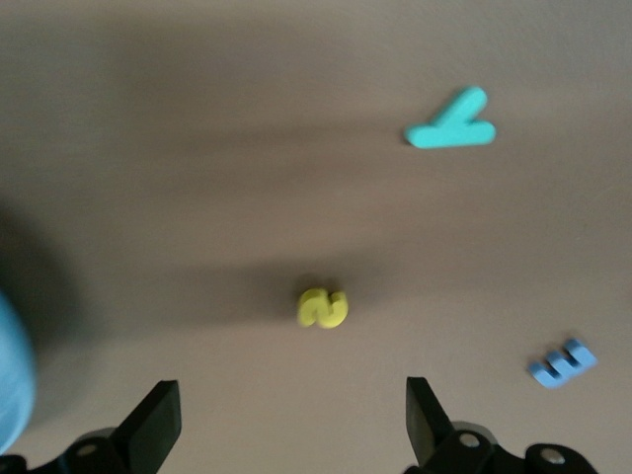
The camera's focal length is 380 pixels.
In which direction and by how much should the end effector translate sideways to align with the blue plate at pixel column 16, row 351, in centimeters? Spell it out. Left: thirteen centimetres
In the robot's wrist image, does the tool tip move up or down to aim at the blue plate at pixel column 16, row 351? Up
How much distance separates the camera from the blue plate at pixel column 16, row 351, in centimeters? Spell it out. Seventeen centimetres
